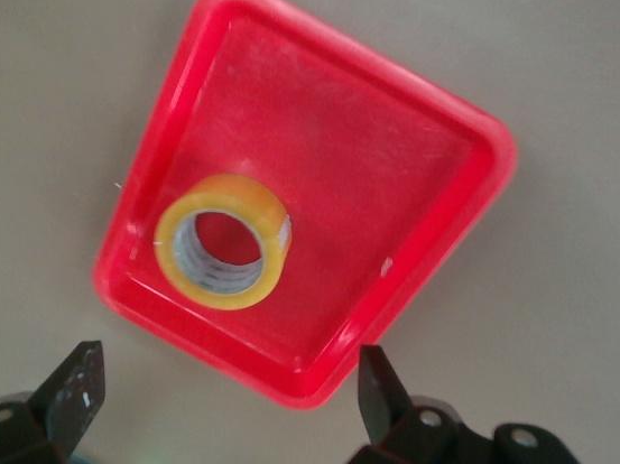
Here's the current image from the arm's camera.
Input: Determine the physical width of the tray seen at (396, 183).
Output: Something like 10.5in.
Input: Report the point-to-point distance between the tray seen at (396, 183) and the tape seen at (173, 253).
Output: The distance is about 7.9in.
